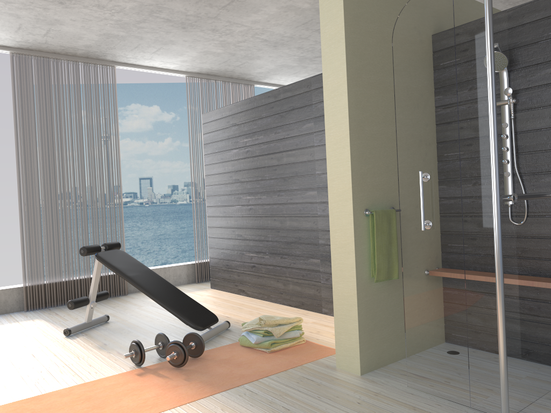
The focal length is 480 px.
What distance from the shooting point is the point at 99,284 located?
18.3 ft

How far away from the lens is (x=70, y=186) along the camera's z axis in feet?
17.5

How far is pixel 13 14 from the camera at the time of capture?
412 centimetres

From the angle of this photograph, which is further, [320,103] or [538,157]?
[320,103]

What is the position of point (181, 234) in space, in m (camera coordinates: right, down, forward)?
(-6.83, 2.04, 34.52)

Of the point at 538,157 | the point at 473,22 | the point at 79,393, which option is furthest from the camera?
the point at 79,393

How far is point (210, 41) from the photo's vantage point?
199 inches

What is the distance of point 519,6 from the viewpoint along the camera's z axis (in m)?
2.29

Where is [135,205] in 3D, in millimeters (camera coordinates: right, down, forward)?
(-9970, -58, 34071)

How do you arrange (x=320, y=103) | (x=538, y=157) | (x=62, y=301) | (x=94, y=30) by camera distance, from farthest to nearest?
(x=62, y=301), (x=94, y=30), (x=320, y=103), (x=538, y=157)

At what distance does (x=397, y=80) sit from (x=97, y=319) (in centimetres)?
332

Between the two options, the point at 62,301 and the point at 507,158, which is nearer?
the point at 507,158

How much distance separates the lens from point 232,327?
13.2 feet

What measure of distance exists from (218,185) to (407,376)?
3.55 m

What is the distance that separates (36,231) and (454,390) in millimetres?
4445

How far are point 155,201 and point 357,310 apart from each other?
32751 mm

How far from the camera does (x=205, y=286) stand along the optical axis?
604cm

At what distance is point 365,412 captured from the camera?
2321 millimetres

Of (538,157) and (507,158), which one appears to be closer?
(507,158)

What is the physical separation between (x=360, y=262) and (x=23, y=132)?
4.05 metres

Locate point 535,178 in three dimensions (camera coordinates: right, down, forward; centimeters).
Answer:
(129, -14, 236)

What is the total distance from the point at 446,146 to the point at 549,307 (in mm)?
992

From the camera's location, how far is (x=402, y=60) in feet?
8.19
